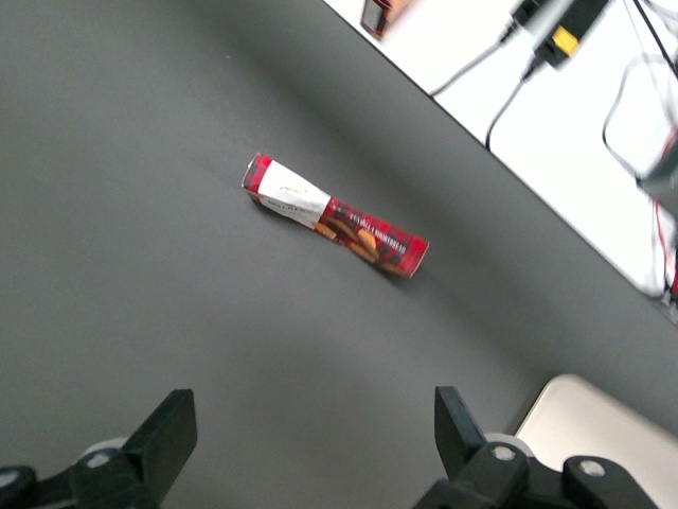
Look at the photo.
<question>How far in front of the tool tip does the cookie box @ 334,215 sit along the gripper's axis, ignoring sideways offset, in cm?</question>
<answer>29.0 cm</answer>
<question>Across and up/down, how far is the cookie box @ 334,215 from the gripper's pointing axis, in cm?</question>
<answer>right by 0.5 cm, up by 5.2 cm</answer>
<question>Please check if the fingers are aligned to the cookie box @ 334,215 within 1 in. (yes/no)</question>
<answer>no</answer>
